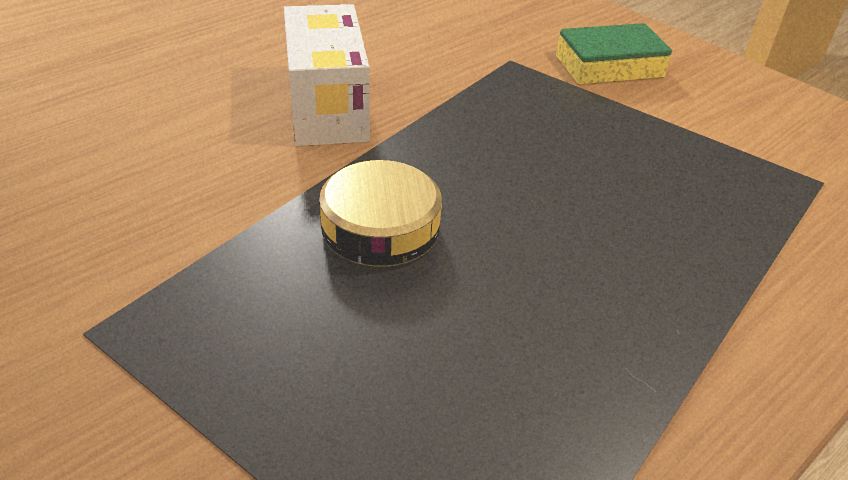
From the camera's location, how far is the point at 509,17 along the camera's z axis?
0.83m

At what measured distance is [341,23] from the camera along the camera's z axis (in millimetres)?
640

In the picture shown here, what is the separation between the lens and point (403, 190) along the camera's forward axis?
0.52 m

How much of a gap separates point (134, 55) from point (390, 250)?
390 mm

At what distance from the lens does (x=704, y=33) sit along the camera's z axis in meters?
2.45

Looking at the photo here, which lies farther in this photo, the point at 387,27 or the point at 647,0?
the point at 647,0

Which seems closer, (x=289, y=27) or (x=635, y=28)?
(x=289, y=27)

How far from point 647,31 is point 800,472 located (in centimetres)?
47.5

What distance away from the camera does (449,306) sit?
48.9cm

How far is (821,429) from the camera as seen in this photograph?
0.43 m

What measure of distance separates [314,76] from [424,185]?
134 mm

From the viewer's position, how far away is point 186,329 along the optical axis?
0.47m

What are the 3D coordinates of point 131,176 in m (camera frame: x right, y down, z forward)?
(-0.227, -0.049, 0.582)

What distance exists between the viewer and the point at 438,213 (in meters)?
0.52

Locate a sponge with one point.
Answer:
[613,53]

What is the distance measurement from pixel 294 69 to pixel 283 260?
15.8 centimetres

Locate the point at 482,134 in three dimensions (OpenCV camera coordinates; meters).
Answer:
(0.050, -0.091, 0.645)
